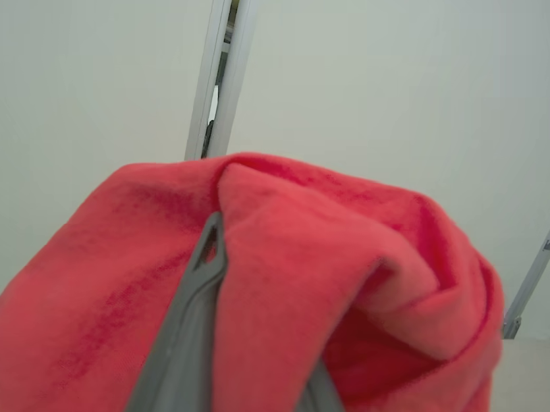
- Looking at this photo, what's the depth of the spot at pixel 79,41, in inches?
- I'd say 18.3 in.
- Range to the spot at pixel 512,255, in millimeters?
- It's about 1050 mm away.
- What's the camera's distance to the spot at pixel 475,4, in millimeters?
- Approximately 700 mm.
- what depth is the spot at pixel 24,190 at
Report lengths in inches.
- Roughly 19.6 in from the viewpoint.
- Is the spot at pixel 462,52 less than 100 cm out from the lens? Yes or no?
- Yes.
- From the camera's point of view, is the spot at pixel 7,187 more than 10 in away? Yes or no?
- Yes.
